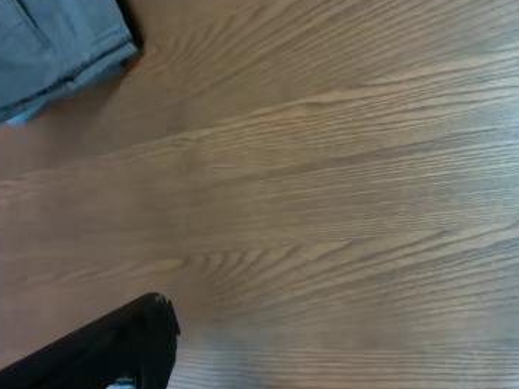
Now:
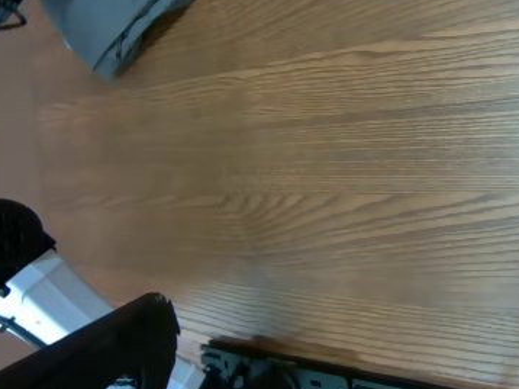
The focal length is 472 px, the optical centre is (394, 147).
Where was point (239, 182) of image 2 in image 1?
[198, 243]
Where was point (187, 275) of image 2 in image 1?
hidden
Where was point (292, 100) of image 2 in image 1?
[244, 156]
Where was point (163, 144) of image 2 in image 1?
[116, 212]
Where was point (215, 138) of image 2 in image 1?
[170, 201]
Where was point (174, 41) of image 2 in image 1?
[122, 107]
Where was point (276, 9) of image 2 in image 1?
[222, 68]
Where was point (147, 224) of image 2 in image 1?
[104, 296]
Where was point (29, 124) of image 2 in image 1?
out of view
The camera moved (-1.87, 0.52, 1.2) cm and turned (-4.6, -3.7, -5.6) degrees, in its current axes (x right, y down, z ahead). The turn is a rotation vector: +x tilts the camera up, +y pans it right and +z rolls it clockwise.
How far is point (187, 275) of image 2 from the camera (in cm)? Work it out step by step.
In image 1: hidden, so can't triangulate
Depth by eye ≈ 67.4 cm
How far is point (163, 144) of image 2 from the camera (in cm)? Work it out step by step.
In image 1: (116, 212)
Lens distortion: small
Corrected for the turn = (116, 212) rotated by (4.6, 3.7, 5.6) degrees = (154, 147)
Parallax in x = 154 − 163 = -9 px, too small to triangulate
Depth by eye ≈ 68.1 cm
